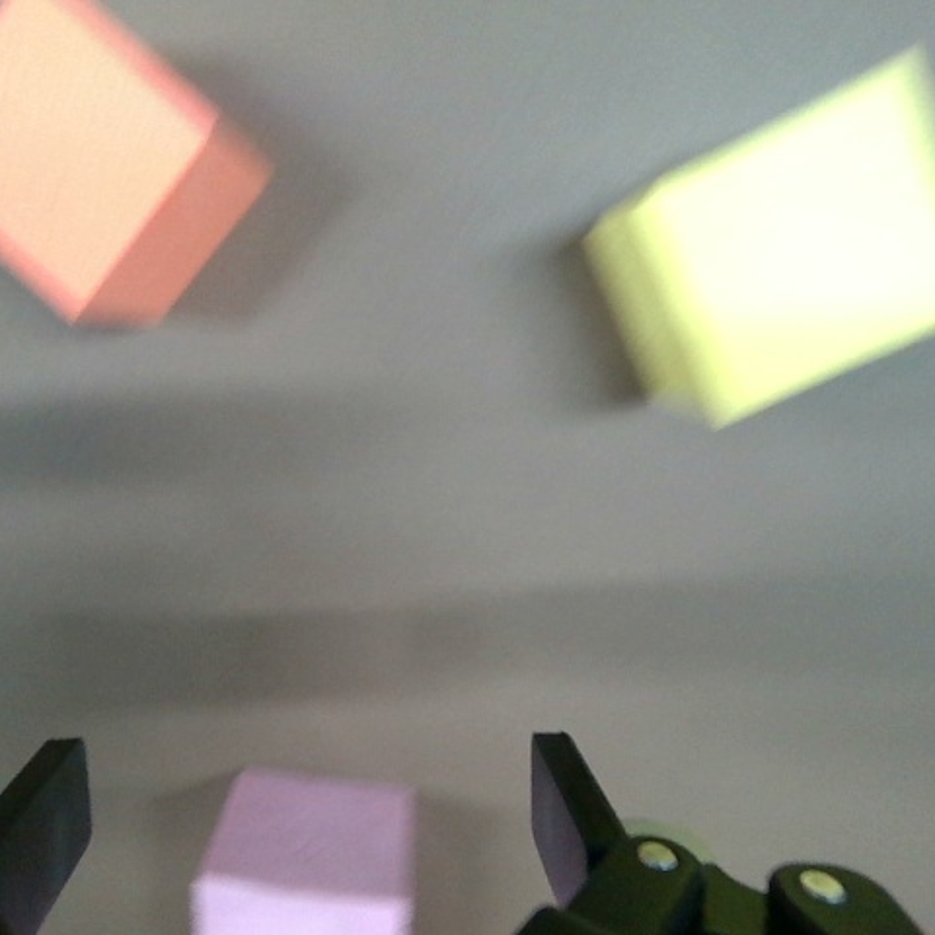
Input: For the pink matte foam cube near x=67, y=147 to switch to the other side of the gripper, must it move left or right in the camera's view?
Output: right
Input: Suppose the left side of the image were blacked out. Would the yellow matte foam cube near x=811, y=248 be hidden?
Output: no
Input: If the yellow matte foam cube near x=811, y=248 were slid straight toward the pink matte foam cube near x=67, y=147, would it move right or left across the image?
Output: left
